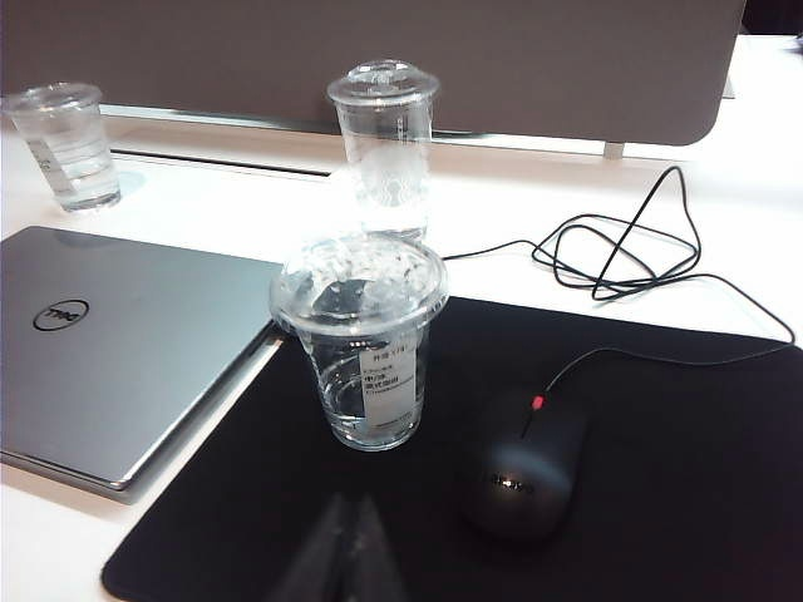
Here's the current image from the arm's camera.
the laptop left-right relation to gripper:
left
the laptop camera depth:
42.4 centimetres
